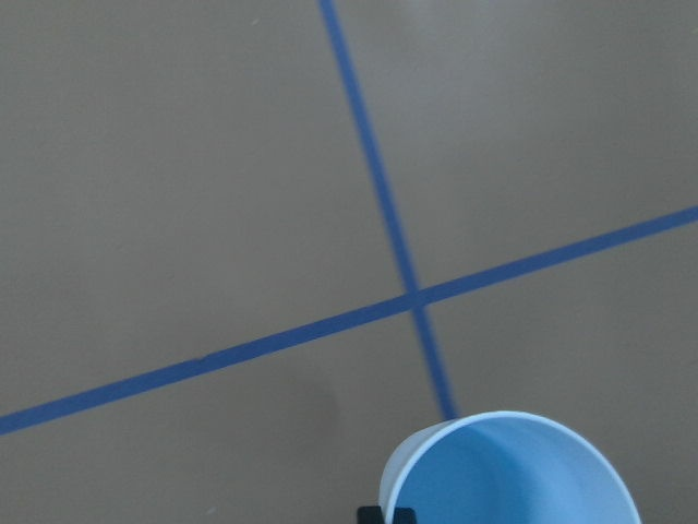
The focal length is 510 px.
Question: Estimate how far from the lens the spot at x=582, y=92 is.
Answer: 14.1 inches

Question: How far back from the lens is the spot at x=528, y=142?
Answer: 13.7 inches

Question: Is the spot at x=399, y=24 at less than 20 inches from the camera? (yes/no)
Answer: yes

